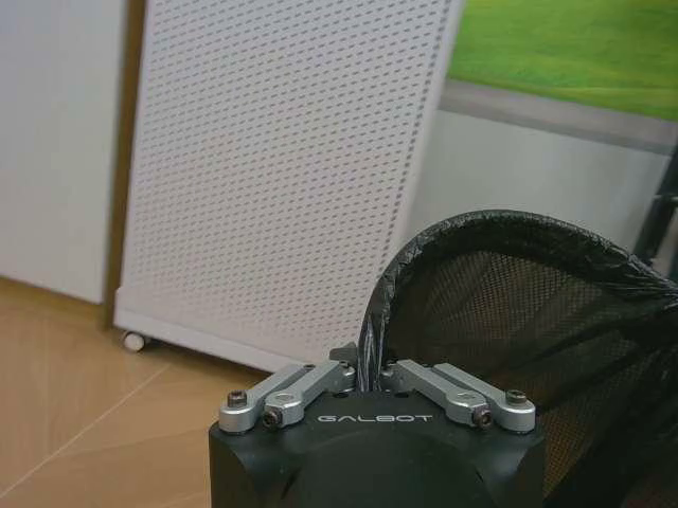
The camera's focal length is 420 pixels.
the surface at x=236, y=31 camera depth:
728 mm
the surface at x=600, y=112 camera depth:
1116 mm
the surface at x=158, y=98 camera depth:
780 mm
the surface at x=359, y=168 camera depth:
741 mm
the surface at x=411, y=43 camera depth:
685 mm
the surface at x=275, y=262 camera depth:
806 mm
